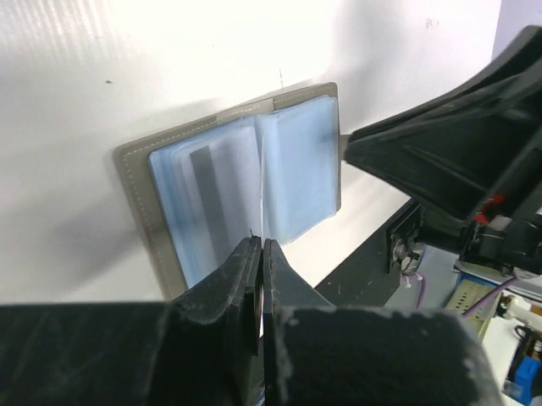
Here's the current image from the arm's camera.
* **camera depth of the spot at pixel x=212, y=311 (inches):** 2.7
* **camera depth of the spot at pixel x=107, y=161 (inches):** 5.8
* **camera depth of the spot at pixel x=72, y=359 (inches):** 1.2
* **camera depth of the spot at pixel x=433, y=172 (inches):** 7.6
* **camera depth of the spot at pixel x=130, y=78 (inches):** 5.8
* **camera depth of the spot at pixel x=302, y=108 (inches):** 8.8
